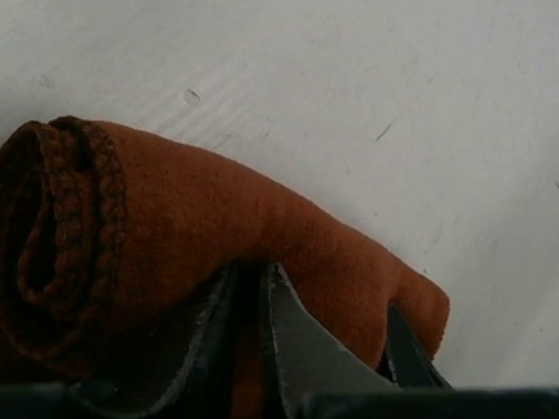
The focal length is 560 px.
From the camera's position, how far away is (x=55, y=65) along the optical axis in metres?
0.137

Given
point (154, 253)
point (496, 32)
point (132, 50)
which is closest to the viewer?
point (154, 253)

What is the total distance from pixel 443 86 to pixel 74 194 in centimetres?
16.7

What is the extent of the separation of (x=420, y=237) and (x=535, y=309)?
0.377 ft

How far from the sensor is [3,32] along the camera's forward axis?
5.07 inches

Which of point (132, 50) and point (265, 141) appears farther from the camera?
point (265, 141)

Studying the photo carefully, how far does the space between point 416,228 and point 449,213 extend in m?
0.023

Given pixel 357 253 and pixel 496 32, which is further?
pixel 496 32

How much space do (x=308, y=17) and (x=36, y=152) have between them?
101 millimetres

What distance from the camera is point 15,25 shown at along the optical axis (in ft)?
0.427

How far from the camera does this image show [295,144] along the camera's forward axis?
187mm

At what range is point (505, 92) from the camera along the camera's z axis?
0.257m

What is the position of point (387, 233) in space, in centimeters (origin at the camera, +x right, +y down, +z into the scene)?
(4.3, 0.9, 22.2)

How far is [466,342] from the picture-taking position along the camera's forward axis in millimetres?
269

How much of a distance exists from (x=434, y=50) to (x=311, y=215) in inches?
4.43

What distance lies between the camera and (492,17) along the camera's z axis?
243 mm

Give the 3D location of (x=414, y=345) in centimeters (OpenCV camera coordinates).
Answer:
(4.3, 4.3, 18.2)

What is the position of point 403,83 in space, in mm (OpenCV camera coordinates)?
(48, -49, 214)

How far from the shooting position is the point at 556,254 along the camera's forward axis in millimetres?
311

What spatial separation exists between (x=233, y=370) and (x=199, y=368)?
0.045 metres

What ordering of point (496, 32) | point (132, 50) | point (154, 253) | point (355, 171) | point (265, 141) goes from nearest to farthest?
point (154, 253)
point (132, 50)
point (265, 141)
point (355, 171)
point (496, 32)

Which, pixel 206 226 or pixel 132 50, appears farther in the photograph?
pixel 132 50

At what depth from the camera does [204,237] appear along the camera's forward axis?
0.404ft
